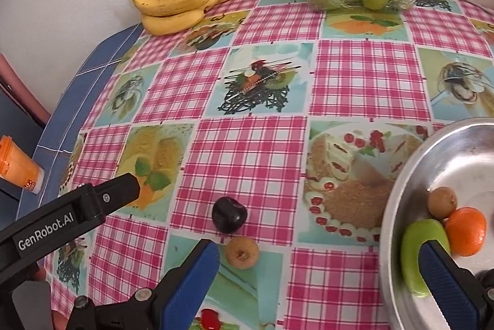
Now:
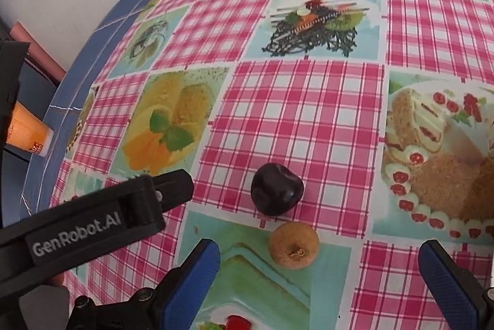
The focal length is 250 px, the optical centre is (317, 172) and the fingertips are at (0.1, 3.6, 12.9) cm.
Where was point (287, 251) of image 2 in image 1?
[235, 255]
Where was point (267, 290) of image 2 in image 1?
[227, 286]
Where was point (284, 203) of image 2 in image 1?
[234, 224]
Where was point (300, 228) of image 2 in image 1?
[244, 240]
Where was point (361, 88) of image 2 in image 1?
[289, 136]
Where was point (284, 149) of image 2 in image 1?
[235, 186]
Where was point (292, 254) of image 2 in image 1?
[239, 257]
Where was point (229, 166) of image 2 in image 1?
[197, 201]
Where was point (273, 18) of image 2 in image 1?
[227, 79]
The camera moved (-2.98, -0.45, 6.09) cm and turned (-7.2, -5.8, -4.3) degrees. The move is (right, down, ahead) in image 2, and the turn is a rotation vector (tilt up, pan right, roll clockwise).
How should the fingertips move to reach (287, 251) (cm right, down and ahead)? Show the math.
Match in image 1: (235, 255)
Lens distortion: too large to triangulate
Estimated depth ≈ 11.7 cm
Right of the camera ≈ -1.5 cm
Down from the camera ≈ 3.9 cm
From the fingertips = (right, down, depth) − fingertips = (-1.5, 3.9, 11.7) − (0.1, 3.6, 12.9) = (-1.6, 0.3, -1.2) cm
Would the fingertips close on that exact spot? yes
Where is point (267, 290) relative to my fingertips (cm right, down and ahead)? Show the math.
Match in image 1: (227, 286)
Lens distortion: too large to triangulate
Estimated depth ≈ 13.2 cm
Right of the camera ≈ -2.9 cm
Down from the camera ≈ 6.9 cm
From the fingertips = (right, down, depth) − fingertips = (-2.9, 6.9, 13.2) − (0.1, 3.6, 12.9) = (-3.0, 3.3, 0.3) cm
Would the fingertips close on that exact spot? no
